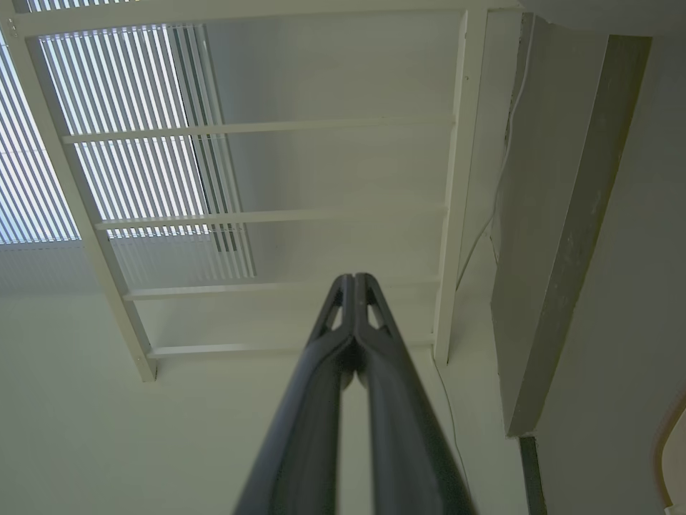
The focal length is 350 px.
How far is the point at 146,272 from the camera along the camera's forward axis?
110.1 centimetres

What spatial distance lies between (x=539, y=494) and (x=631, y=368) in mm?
527

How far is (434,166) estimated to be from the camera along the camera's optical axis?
976mm

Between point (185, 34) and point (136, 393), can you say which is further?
point (136, 393)

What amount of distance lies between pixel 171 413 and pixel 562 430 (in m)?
1.022

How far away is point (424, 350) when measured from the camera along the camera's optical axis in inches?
38.88

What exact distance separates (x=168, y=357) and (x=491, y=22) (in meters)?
1.223

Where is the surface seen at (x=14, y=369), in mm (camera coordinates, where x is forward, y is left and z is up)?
(1047, 1036, -353)

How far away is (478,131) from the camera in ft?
2.898

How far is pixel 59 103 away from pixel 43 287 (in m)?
0.771

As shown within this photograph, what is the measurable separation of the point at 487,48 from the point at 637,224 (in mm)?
510

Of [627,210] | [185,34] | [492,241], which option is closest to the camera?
[627,210]

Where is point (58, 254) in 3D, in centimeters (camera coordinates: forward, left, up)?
(110.6, 92.8, 0.8)

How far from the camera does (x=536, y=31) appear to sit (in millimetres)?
680

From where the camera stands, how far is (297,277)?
1110mm

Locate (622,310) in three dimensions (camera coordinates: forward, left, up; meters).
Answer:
(0.599, -0.493, -0.093)

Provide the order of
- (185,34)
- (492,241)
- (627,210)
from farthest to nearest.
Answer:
(492,241), (185,34), (627,210)

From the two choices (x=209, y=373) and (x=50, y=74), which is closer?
(x=50, y=74)

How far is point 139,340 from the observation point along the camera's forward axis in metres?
0.943

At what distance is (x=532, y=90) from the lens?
0.718m

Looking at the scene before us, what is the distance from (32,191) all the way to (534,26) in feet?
4.645

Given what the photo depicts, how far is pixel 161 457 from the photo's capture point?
935 mm
